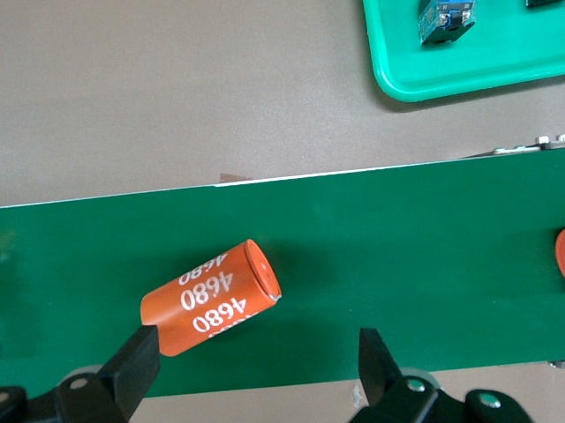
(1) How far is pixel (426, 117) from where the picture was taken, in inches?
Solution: 11.8 inches from the camera.
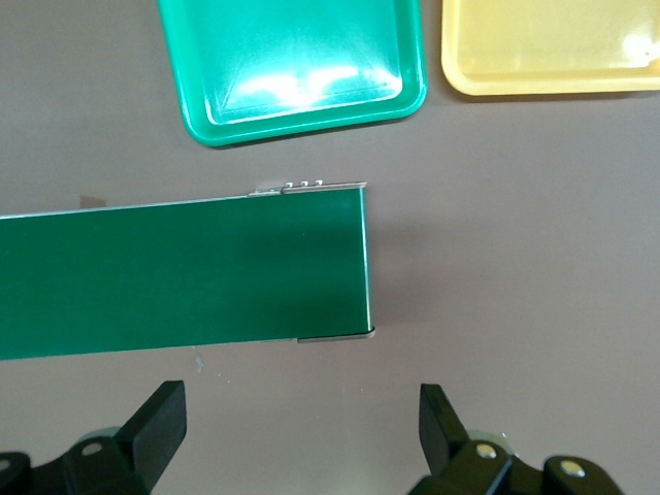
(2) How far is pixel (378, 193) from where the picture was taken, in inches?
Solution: 17.8 inches from the camera.
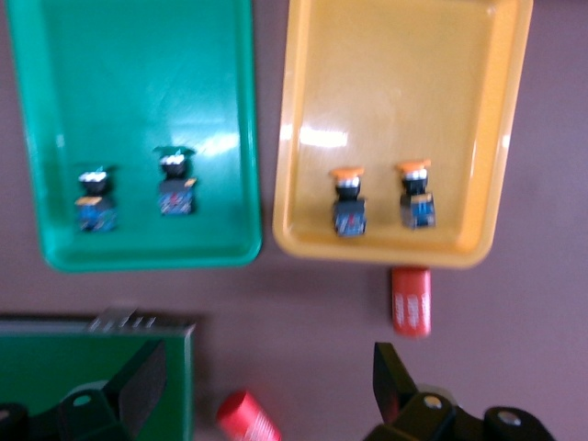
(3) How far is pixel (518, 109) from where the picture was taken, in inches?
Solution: 16.9 inches from the camera.
